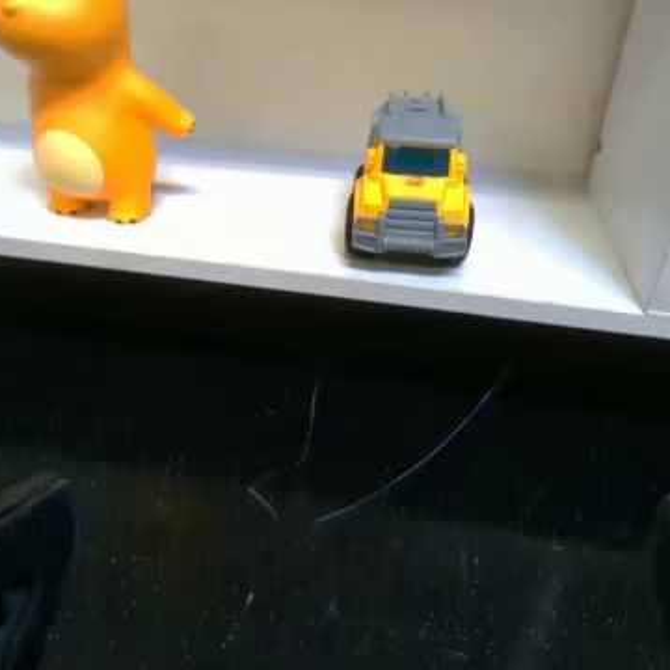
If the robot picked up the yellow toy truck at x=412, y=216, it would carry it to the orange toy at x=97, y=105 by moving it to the left in the frame.
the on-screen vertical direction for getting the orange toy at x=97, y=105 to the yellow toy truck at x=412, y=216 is down
